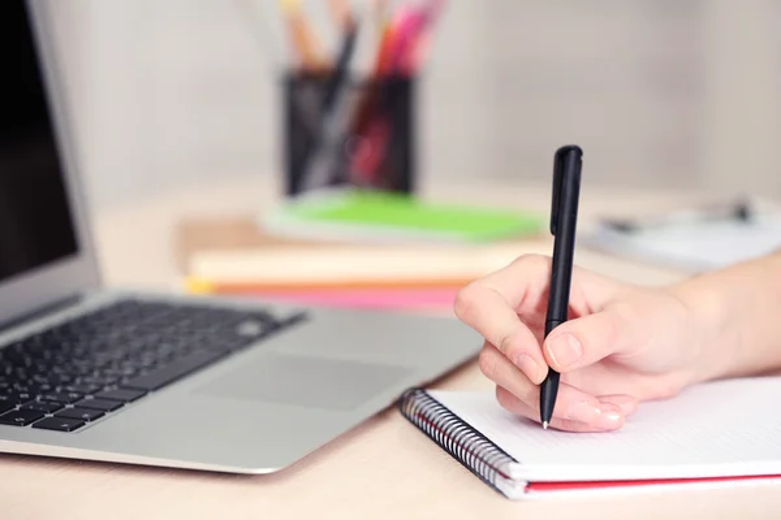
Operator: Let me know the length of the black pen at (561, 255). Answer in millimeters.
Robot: 129 mm
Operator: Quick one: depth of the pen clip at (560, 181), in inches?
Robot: 31.4 in
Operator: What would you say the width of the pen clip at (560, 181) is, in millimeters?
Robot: 4 mm
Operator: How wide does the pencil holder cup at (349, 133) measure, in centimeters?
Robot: 8.5 cm
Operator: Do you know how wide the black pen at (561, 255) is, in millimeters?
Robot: 10 mm
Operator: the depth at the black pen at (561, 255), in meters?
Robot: 0.813 m
